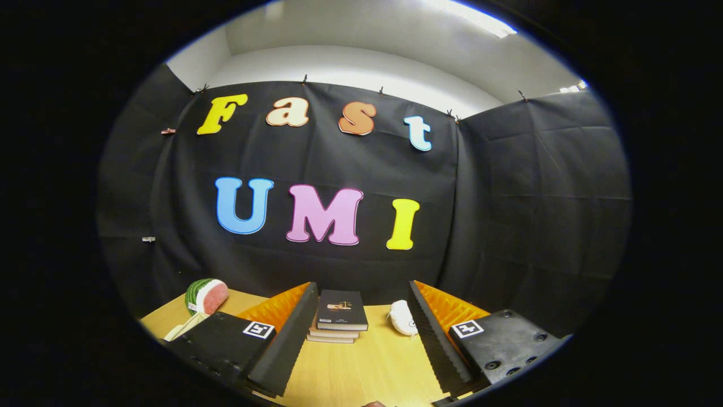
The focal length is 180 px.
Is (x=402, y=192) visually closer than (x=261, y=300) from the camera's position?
No

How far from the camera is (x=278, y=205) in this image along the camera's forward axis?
83.7 cm

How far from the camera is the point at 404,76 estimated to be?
101.5 cm

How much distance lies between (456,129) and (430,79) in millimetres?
560

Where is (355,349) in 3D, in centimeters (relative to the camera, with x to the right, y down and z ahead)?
(-3.5, 51.9, 43.8)

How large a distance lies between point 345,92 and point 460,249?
130.1 cm

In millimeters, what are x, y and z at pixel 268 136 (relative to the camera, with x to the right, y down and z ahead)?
(-522, -455, 817)

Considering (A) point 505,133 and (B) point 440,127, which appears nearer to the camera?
(A) point 505,133

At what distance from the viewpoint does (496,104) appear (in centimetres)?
121.9

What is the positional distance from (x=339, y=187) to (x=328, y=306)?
2.022 feet

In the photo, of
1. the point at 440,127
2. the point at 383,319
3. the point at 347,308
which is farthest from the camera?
the point at 440,127

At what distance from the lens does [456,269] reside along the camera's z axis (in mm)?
998

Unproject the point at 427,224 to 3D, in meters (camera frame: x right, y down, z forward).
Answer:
(0.349, 0.091, 1.021)

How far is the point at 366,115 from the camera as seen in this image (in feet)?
3.053

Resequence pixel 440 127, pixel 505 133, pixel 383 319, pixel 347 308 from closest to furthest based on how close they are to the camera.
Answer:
pixel 347 308, pixel 383 319, pixel 505 133, pixel 440 127

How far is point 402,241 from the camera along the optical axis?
986mm

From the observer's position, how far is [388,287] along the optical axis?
966 millimetres

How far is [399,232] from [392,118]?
75.8 centimetres

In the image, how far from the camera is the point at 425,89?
1046 millimetres

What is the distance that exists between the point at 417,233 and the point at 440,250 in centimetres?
22.2

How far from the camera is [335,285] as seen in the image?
897 millimetres

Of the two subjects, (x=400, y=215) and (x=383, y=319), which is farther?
(x=400, y=215)

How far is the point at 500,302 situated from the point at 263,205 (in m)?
1.395
